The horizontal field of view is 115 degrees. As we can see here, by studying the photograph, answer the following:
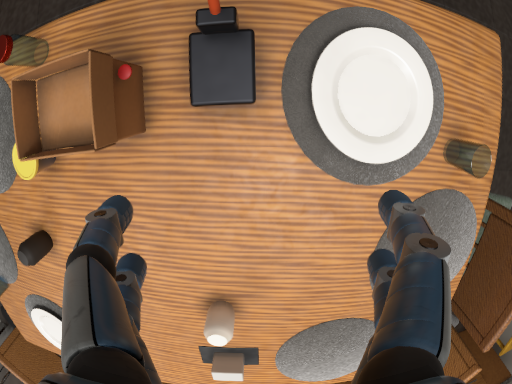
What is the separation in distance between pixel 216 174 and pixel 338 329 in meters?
0.539

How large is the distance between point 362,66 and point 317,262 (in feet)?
1.370

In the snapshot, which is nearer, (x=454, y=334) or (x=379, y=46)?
(x=379, y=46)

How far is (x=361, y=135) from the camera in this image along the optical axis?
1.441 feet

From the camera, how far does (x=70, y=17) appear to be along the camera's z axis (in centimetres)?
35.9

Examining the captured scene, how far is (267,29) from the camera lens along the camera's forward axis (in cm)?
39.0

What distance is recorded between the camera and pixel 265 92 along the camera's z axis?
42.9cm

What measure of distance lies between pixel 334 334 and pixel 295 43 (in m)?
0.725

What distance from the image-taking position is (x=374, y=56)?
1.286 feet

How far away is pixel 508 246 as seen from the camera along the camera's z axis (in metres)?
0.559

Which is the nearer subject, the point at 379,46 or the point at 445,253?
the point at 445,253

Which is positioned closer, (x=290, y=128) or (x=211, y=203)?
(x=290, y=128)

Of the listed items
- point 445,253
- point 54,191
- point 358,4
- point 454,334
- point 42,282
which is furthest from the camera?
point 454,334

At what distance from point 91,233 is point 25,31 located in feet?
6.528

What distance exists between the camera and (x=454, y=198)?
49.1 cm

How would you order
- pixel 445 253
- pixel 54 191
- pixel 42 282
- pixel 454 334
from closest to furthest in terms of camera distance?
pixel 445 253, pixel 54 191, pixel 42 282, pixel 454 334

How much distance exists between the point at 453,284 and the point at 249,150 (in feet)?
2.414

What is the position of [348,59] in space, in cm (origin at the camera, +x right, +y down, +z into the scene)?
(16.4, -23.6, 39.2)

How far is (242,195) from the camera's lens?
1.618 ft

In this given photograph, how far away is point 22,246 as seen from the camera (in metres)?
0.440

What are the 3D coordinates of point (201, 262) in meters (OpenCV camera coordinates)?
(-0.121, 0.157, 0.546)

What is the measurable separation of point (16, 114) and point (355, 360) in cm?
107.8

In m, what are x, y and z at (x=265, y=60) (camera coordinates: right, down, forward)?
(0.017, -0.232, 0.410)
